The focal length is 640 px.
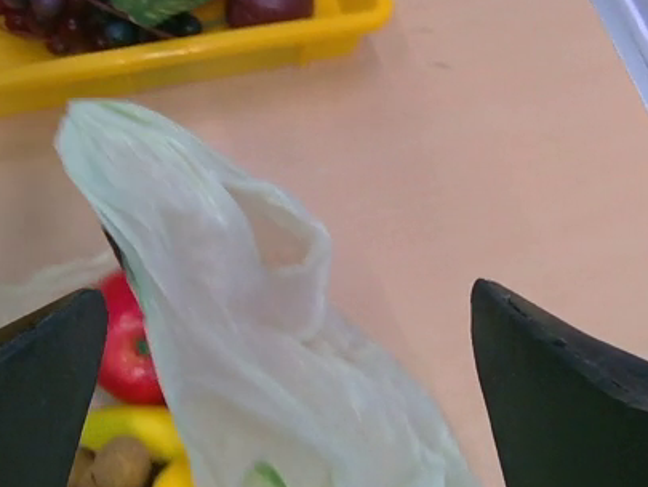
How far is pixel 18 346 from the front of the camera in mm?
106

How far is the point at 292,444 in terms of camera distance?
10.06 inches

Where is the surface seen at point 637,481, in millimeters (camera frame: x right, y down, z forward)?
(38, 29, 77)

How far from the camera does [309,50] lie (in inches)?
17.95

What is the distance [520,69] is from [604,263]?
16.5 centimetres

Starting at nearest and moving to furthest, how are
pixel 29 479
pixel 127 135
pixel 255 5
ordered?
pixel 29 479 → pixel 127 135 → pixel 255 5

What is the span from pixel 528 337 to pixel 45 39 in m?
0.42

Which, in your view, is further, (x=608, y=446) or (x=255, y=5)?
(x=255, y=5)

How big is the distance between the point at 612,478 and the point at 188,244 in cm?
16.5

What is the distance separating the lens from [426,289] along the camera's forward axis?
1.440 feet

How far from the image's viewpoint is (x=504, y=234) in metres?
0.46

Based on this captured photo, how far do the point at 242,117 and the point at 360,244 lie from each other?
0.409 ft

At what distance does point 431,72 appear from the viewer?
19.29 inches

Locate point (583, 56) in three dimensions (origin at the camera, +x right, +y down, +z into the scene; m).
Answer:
(0.214, -0.154, 0.520)

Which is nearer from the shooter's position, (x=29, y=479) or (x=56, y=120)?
(x=29, y=479)

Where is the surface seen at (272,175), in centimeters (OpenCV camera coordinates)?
(-3.6, -4.8, 44.3)

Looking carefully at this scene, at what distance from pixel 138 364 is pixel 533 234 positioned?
0.957ft

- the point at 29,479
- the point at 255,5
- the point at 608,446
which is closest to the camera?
the point at 608,446

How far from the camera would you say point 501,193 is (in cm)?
47.0

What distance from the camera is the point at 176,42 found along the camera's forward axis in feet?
1.29

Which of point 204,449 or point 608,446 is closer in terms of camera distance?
point 608,446

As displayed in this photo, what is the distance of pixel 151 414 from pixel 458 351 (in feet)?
0.67

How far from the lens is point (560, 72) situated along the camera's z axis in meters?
0.51
